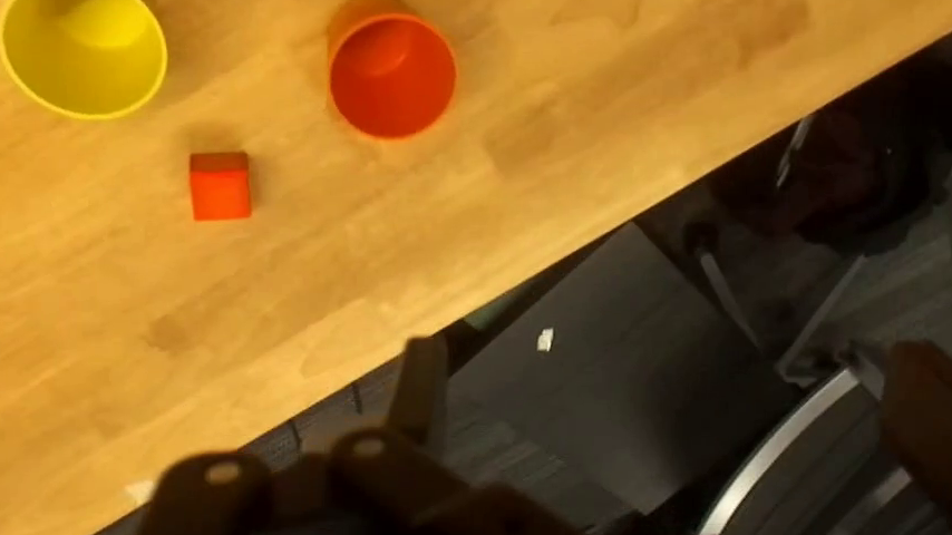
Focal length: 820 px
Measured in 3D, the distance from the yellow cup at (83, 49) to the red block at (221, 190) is 11.4 cm.
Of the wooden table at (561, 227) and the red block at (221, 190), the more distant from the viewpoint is the wooden table.
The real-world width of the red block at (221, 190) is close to 3.8 cm.
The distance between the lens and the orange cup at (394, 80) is 54.7 cm.
